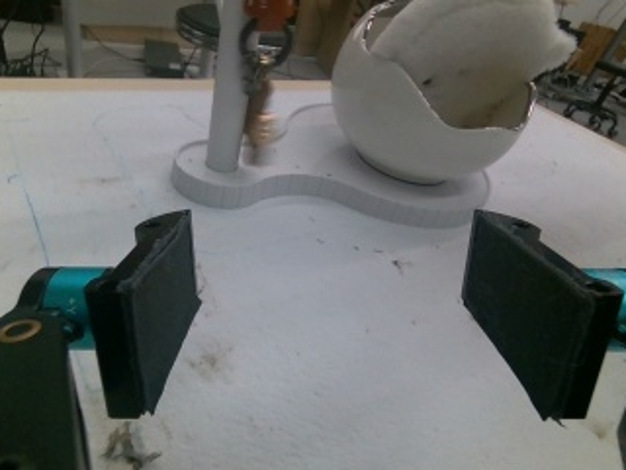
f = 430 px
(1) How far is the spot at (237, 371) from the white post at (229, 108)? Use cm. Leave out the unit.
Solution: 14.6
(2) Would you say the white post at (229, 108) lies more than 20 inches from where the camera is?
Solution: nope
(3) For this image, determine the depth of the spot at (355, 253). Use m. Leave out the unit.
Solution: 0.251
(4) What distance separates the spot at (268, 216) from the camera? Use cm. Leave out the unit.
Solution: 25.9
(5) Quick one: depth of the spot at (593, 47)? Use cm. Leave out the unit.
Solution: 361.8
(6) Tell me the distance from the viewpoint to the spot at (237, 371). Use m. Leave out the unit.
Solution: 0.170
